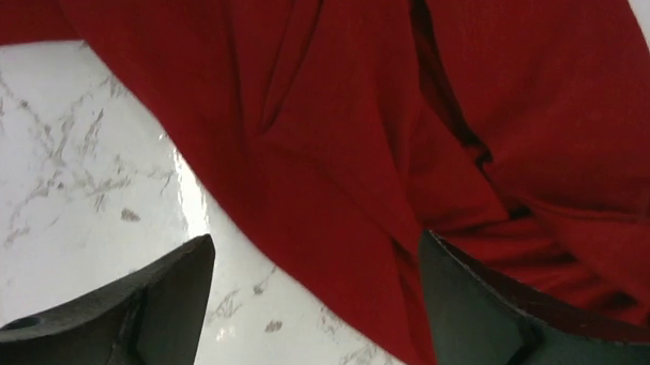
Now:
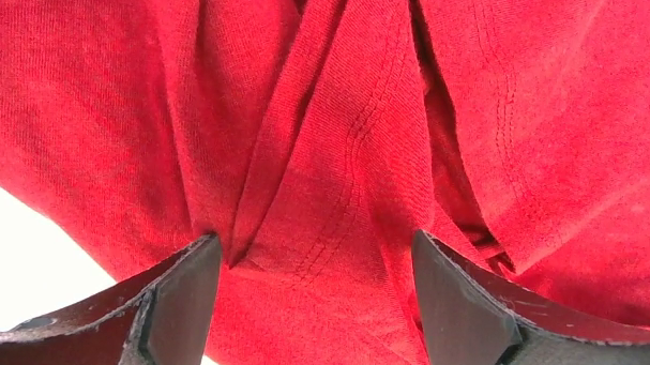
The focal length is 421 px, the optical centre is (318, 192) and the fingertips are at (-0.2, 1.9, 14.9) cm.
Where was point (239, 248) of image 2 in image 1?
[270, 114]
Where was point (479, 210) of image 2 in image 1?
[461, 112]
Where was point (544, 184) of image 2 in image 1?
[513, 92]
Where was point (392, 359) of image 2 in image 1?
[390, 219]
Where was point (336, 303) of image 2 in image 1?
[344, 167]
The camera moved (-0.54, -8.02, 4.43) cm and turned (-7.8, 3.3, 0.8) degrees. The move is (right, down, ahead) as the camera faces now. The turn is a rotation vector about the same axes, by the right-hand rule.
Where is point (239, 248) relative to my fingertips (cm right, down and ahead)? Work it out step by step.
In image 1: (270, 114)
Lens distortion: small
With the camera's turn undone = (270, 114) rotated by (7.8, -3.3, -0.8) degrees = (241, 53)
Disparity in y = 53 - 248 = -195 px
Pixels from centre = 53 - 192 = -139 px
Depth = (focal length × move down - pixels from centre × move ahead) / disparity = (421 × (-8.02) - (-139) × 4.43) / (-195) = (-3376.42 - (-615.77)) / (-195) = -2760.65 / (-195) = 14.2 cm
Right of the camera = (x - centre x) × depth / focal length = (239 - 318) × 14.2 / 421 = -2.7 cm
Down from the camera = (y - centre y) × depth / focal length = (248 - 192) × 14.2 / 421 = 1.9 cm
From the fingertips = (right, down, depth) - fingertips = (-2.7, 1.9, 14.2) - (-0.2, 1.9, 14.9) = (-2.5, 0.0, -0.7) cm
Between the fingers? maybe
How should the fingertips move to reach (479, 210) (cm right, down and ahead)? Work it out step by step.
In image 1: (461, 112)
Lens distortion: small
With the camera's turn undone = (461, 112) rotated by (7.8, -3.3, -0.8) degrees = (437, 51)
Disparity in y = 51 - 210 = -159 px
Pixels from centre = 51 - 192 = -141 px
Depth = (focal length × move down - pixels from centre × move ahead) / disparity = (421 × (-8.02) - (-141) × 4.43) / (-159) = (-3376.42 - (-624.63)) / (-159) = -2751.79 / (-159) = 17.3 cm
Right of the camera = (x - centre x) × depth / focal length = (479 - 318) × 17.3 / 421 = 6.6 cm
Down from the camera = (y - centre y) × depth / focal length = (210 - 192) × 17.3 / 421 = 0.7 cm
From the fingertips = (right, down, depth) - fingertips = (6.6, 0.7, 17.3) - (-0.2, 1.9, 14.9) = (6.8, -1.2, 2.4) cm
Between the fingers? no
